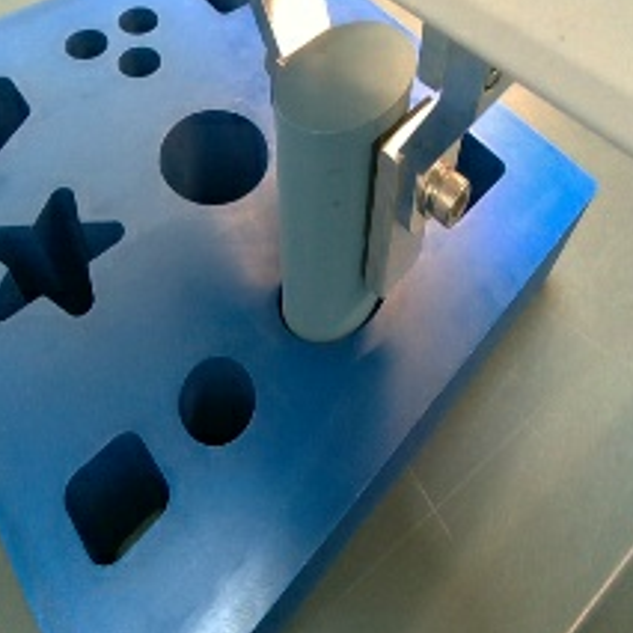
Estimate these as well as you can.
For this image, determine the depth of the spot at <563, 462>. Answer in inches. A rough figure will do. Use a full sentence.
Along the camera's viewing axis, the spot at <563, 462> is 8 in out.

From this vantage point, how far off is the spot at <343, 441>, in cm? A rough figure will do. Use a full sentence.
From the lens, the spot at <343, 441> is about 14 cm away.

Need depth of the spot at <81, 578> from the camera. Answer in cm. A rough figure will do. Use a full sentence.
The spot at <81, 578> is at a depth of 11 cm.

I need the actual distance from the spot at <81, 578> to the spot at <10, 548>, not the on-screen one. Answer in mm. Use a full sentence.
Taking depth into account, the spot at <81, 578> and the spot at <10, 548> are 23 mm apart.

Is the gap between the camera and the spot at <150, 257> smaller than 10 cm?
No.

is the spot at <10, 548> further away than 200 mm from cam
No.

